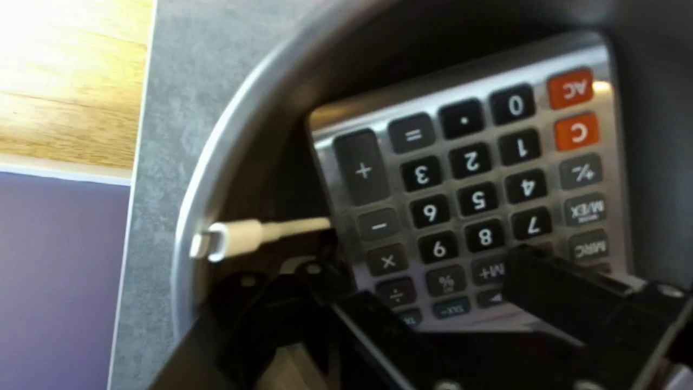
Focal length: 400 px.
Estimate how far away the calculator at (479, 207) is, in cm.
13.5
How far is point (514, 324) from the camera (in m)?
0.145
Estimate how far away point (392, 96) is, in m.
0.126
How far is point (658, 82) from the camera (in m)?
0.141
